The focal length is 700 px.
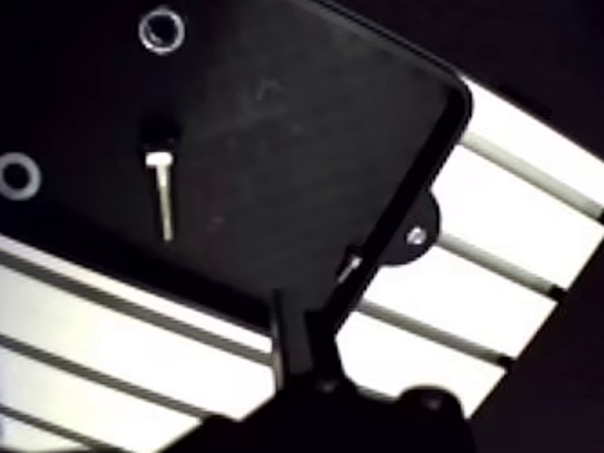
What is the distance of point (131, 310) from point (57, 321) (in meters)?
0.039

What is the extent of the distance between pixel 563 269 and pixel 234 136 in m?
0.189

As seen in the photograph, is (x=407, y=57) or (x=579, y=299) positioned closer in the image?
(x=407, y=57)

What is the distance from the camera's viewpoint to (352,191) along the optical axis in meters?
0.316

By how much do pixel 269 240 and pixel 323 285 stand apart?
3.6 cm

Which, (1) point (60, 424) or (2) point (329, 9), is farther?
(1) point (60, 424)

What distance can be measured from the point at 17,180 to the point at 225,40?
0.113 m

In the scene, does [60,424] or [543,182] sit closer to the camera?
[543,182]

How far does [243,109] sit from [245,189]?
0.038 meters

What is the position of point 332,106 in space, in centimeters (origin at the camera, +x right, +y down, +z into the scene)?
(1.4, -5.2, 29.7)

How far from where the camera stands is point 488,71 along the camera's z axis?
1.254 metres

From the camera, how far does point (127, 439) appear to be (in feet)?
1.244

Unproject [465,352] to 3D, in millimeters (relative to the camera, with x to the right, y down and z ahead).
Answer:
(92, 70, 377)

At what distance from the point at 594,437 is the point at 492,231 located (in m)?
1.775

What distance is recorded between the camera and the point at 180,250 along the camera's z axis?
322 mm

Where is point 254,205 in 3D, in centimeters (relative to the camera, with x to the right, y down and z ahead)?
(-2.1, -0.9, 31.5)

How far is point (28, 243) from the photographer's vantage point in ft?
0.966

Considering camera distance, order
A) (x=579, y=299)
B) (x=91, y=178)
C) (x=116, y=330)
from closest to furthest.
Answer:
(x=91, y=178)
(x=116, y=330)
(x=579, y=299)

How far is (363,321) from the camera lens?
356 millimetres

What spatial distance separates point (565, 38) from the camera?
4.069 feet

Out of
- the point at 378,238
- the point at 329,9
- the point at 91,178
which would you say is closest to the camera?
the point at 329,9

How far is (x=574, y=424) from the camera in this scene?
1.778 meters

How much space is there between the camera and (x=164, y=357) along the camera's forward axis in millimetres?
354
